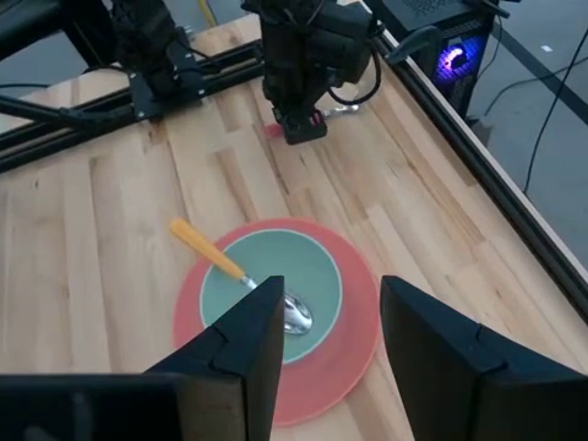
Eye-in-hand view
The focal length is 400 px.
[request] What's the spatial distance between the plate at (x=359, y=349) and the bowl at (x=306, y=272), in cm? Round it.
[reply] 10 centimeters
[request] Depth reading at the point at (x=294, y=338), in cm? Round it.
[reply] 44 centimeters
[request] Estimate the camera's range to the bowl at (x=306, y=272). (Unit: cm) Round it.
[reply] 47 centimeters
